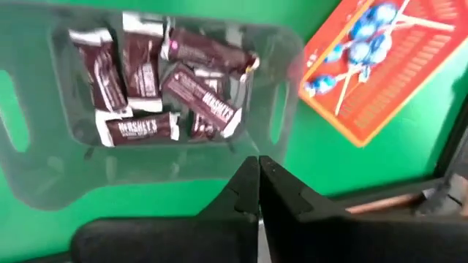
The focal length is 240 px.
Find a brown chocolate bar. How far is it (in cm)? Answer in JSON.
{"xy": [93, 42], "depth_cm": 19.7}
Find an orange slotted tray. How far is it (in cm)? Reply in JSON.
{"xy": [425, 46], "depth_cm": 24.2}
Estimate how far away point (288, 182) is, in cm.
7.8
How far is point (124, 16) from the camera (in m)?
0.191
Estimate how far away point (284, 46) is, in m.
0.241
